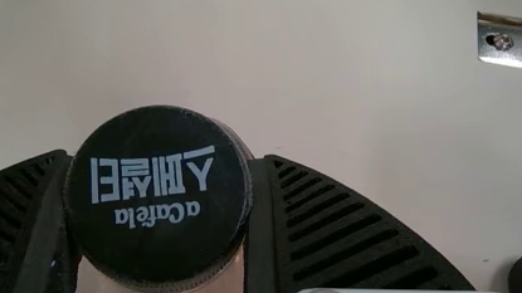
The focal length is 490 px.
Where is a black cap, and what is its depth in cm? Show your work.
Position in the image: (157, 185)
Edge pixels: (134, 287), (179, 108)
Span in pixels = sqrt((179 - 134)^2 + (287 - 108)^2) = 185 px
True span ≈ 4.0 cm
Depth = focal length * true span / span in pixels = 490 * 4.0 / 185 = 10.6 cm
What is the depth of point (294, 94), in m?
0.307
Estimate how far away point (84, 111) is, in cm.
30.6
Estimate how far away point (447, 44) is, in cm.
32.0
